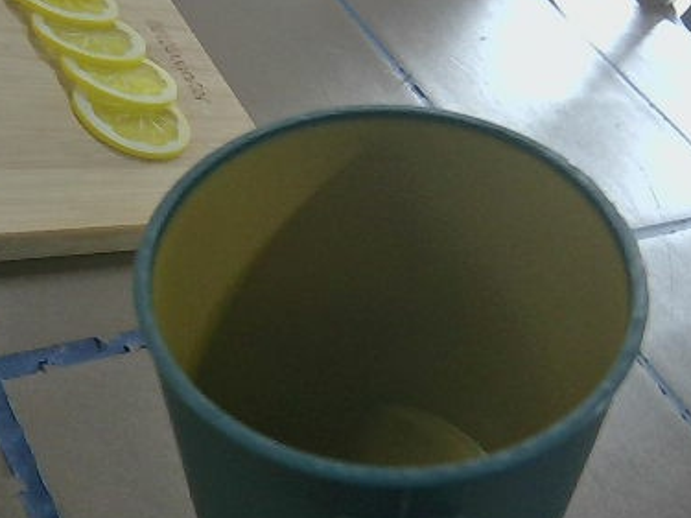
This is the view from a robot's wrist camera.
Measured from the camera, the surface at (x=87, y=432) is 31 cm away.
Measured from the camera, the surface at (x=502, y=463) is 11 cm away.
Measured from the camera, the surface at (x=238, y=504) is 12 cm away.
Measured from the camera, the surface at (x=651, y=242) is 68 cm away.
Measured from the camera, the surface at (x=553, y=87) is 81 cm away.
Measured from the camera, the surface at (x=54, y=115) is 39 cm away.
